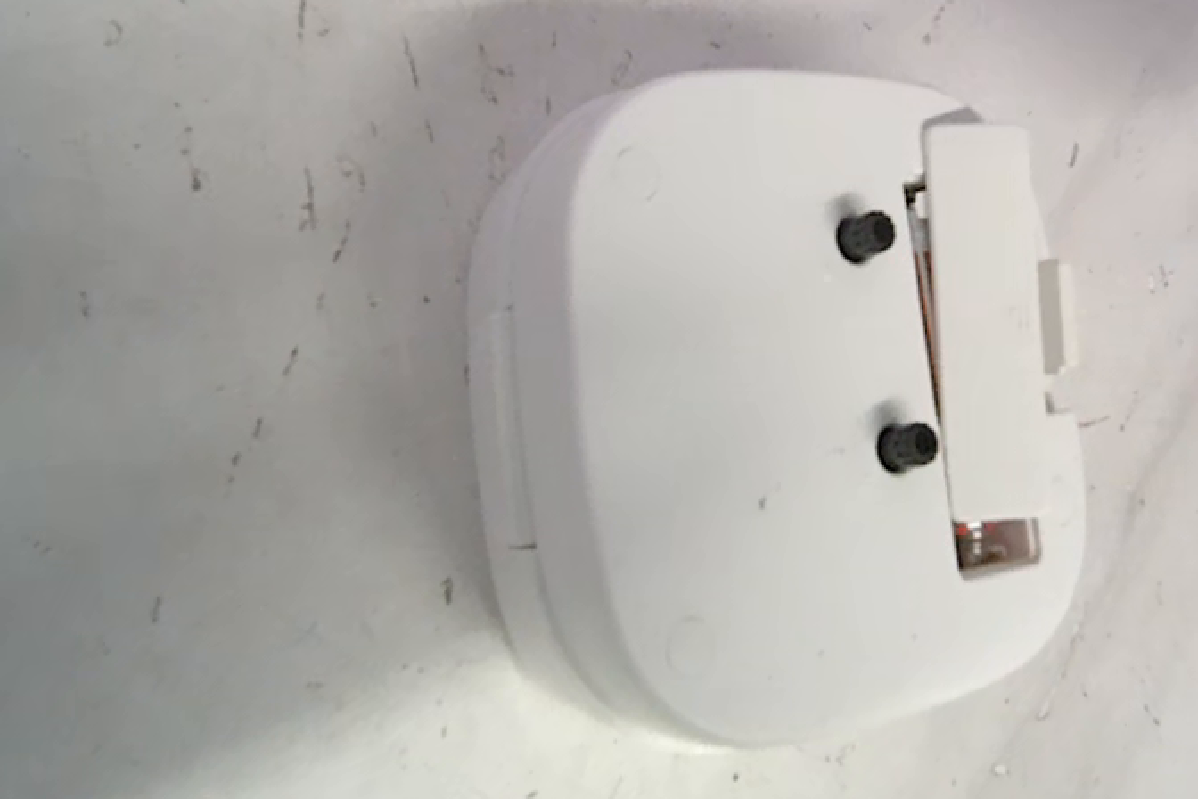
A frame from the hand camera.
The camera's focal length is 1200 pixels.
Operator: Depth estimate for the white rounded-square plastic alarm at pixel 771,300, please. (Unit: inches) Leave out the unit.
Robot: 6.7
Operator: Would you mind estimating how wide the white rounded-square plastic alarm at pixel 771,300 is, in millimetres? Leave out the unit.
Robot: 89
